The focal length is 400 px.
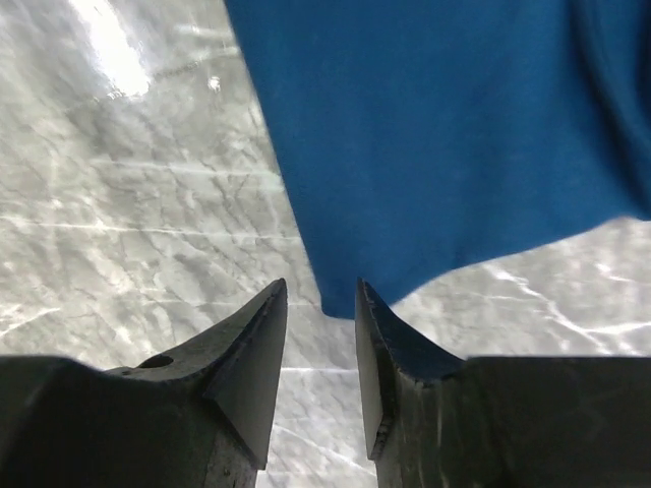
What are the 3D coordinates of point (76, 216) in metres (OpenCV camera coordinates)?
(-0.111, -0.011, 0.170)

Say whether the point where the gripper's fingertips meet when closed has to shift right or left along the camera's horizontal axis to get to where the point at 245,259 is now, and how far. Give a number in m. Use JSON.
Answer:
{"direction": "left", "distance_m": 0.036}

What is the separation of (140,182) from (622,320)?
10.45 inches

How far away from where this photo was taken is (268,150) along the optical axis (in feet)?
0.561

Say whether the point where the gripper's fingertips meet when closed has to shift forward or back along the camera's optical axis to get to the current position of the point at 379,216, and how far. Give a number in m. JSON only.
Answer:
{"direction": "forward", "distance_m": 0.031}

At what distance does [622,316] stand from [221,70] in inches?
9.76

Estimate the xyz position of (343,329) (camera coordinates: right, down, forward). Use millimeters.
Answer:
(5, 45, 206)

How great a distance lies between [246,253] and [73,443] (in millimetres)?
150

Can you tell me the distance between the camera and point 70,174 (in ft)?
0.539

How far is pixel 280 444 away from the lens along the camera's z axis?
0.746 ft

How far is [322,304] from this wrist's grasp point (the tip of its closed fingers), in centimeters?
5.1

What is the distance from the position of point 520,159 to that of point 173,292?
6.75 inches

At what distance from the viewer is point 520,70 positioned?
0.540 ft

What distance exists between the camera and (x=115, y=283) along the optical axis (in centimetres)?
18.3

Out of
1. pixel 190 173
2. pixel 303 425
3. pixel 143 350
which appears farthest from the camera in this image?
pixel 303 425

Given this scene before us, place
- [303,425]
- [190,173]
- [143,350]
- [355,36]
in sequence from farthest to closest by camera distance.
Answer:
1. [303,425]
2. [143,350]
3. [190,173]
4. [355,36]

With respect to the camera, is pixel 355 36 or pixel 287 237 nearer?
pixel 355 36

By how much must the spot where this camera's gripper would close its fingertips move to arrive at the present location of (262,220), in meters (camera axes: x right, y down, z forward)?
(-0.027, -0.028, 0.032)

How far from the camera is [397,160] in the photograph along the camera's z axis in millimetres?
171

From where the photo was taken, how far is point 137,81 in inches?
6.13

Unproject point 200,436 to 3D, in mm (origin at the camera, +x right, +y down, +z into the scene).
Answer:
(-21, 30, 62)

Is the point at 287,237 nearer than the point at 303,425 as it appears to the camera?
Yes

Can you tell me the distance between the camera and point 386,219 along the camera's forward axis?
181 millimetres

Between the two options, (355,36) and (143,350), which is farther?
(143,350)

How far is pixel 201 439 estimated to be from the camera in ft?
0.205

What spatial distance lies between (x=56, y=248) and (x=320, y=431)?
0.542 feet

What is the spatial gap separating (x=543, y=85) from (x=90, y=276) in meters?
0.217
